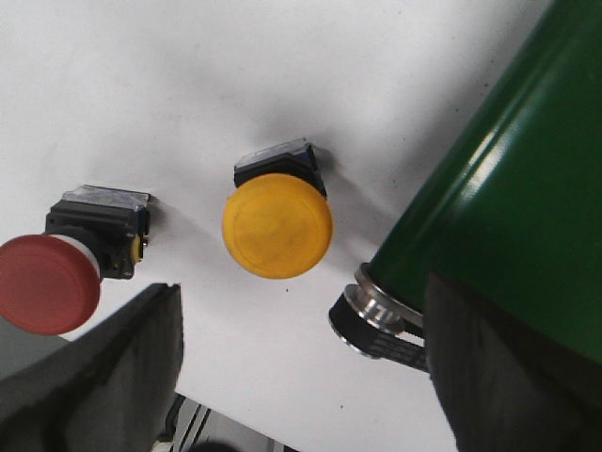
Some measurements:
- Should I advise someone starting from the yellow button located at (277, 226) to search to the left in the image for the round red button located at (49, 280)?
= yes
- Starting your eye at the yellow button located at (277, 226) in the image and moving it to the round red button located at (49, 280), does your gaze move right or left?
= left
